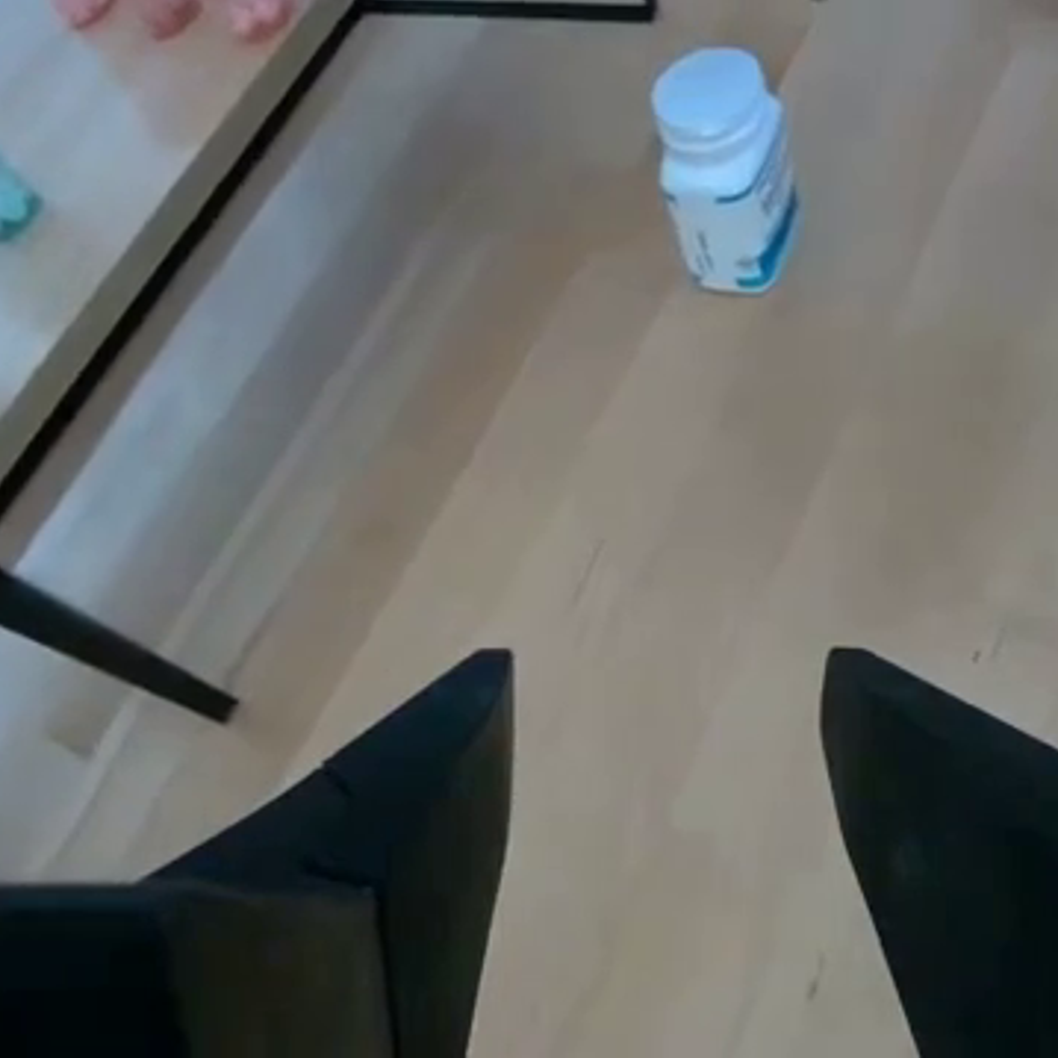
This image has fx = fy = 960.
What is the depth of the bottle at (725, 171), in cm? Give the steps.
Physical size ≈ 4.7 cm
Edges: (661, 182), (786, 162)
Size in pixels = √((786 - 661)² + (182 - 162)²) = 127 px
Distance from the camera = focal length · physical size / size in pixels = 960 · 4.7 / 127 = 35.5 cm
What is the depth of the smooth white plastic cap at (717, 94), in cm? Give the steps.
Physical size ≈ 3.9 cm
Edges: (654, 113), (764, 81)
Size in pixels = √((764 - 654)² + (113 - 81)²) = 115 px
Distance from the camera = focal length · physical size / size in pixels = 960 · 3.9 / 115 = 32.6 cm
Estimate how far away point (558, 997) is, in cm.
29.5
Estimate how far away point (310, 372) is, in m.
0.458
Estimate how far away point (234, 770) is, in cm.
37.2
